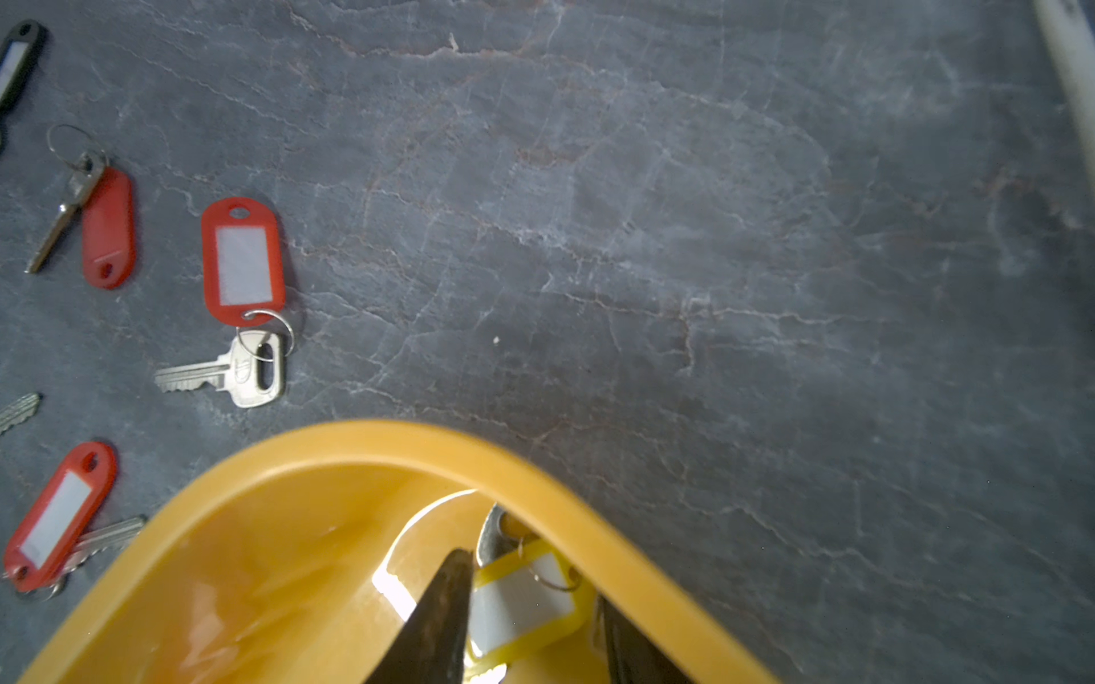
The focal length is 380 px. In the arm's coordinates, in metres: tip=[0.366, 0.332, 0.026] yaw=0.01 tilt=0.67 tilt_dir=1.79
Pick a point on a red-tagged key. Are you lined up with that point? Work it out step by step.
Red-tagged key: pixel (241, 248)
Spot straight below the gripper: (544, 547)
Offset right in the image ≈ -0.106 m
Offset up in the image ≈ 0.085 m
Image right, in the arm's axes = (cos(yaw), sin(yaw)) = (cos(0.01), sin(0.01)) = (1.000, 0.010)
Image up, in the arm's axes = (-sin(yaw), cos(yaw)) = (-0.010, 1.000)
Move = offset right × image right + offset up × image up = -0.106 × (1.000, 0.010) + 0.085 × (-0.010, 1.000) = (-0.107, 0.084) m
New position = tip + move = (0.366, 0.332) + (-0.107, 0.084) = (0.259, 0.416) m
Distance to move = √((-0.107)² + 0.084²) = 0.136 m
Lined up (within 0.02 m)? 0.136 ≥ 0.02, so no
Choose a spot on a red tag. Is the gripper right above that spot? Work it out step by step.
Red tag: pixel (108, 210)
Spot straight below the gripper: (544, 547)
Offset right in the image ≈ -0.180 m
Offset up in the image ≈ 0.109 m
Image right, in the arm's axes = (cos(yaw), sin(yaw)) = (cos(0.01), sin(0.01)) = (1.000, 0.010)
Image up, in the arm's axes = (-sin(yaw), cos(yaw)) = (-0.010, 1.000)
Move = offset right × image right + offset up × image up = -0.180 × (1.000, 0.010) + 0.109 × (-0.010, 1.000) = (-0.181, 0.107) m
New position = tip + move = (0.366, 0.332) + (-0.181, 0.107) = (0.185, 0.439) m
Distance to move = √((-0.181)² + 0.107²) = 0.210 m
Lined up (within 0.02 m)? 0.210 ≥ 0.02, so no
